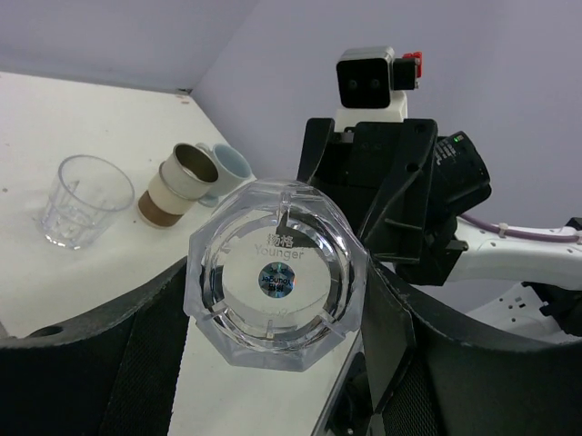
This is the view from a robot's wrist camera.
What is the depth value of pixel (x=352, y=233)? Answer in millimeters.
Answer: 125mm.
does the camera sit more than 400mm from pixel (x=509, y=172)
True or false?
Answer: True.
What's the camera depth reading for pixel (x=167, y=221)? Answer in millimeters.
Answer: 540mm.
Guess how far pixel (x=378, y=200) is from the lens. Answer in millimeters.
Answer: 208mm.
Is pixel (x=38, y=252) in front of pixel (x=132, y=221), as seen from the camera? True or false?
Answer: True.
